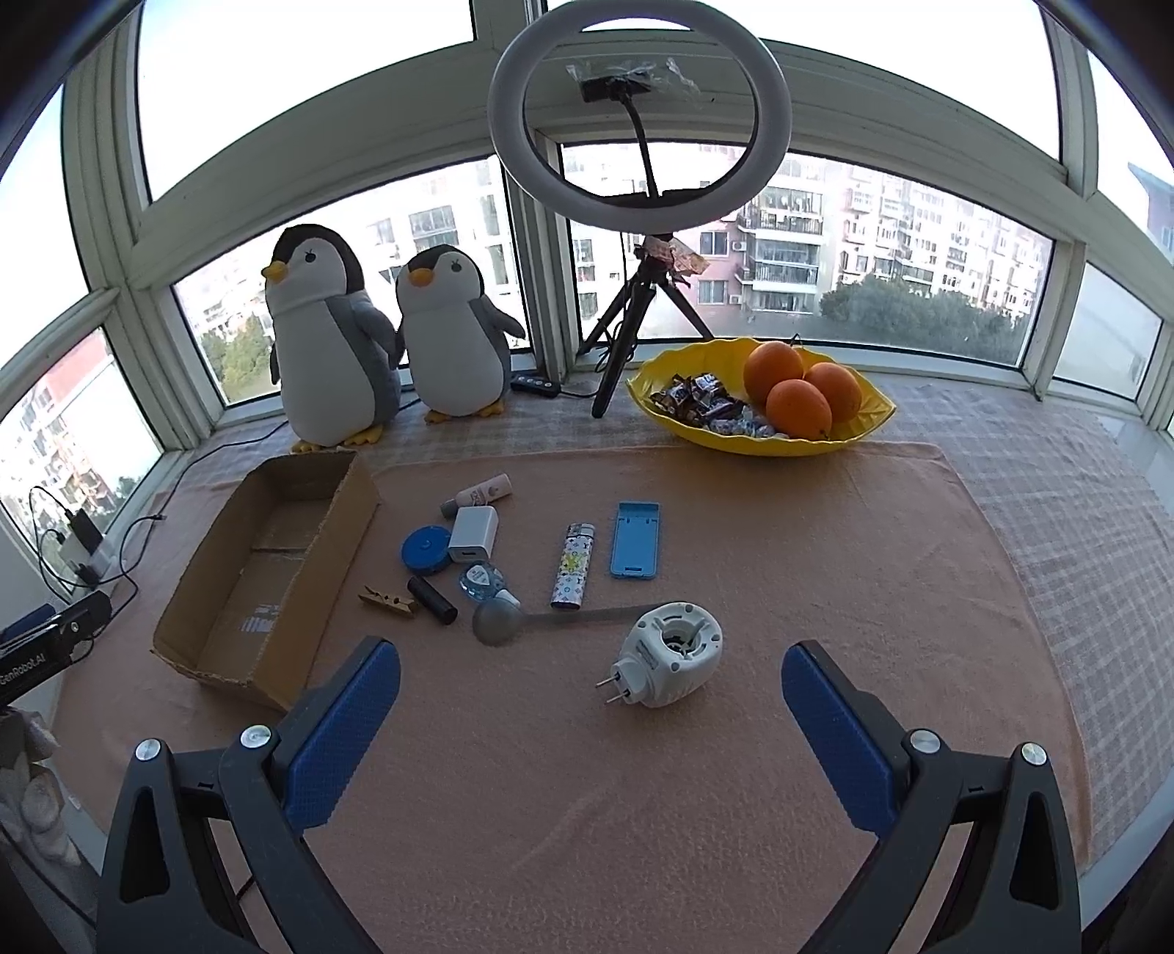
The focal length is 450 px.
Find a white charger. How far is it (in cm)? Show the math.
Position in the image: (474, 535)
Opposite edges: (467, 563), (479, 505)
Apparent size = sqrt((479 - 467)^2 + (563 - 505)^2) = 59 px
Physical size ≈ 5.3 cm
Distance = focal length * physical size / apparent size = 450 * 5.3 / 59 = 40.4 cm
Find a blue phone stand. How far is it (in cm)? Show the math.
Position in the image: (636, 539)
Opposite edges: (612, 538), (659, 542)
Apparent size = sqrt((659 - 612)^2 + (542 - 538)^2) = 47 px
Physical size ≈ 4.0 cm
Distance = focal length * physical size / apparent size = 450 * 4.0 / 47 = 38.3 cm
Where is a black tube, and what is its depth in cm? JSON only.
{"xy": [433, 599], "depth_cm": 34.3}
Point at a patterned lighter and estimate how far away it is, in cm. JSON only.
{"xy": [571, 565], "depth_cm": 36.1}
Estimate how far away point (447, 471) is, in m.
0.478
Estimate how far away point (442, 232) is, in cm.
48.6
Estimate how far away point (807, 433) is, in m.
0.416
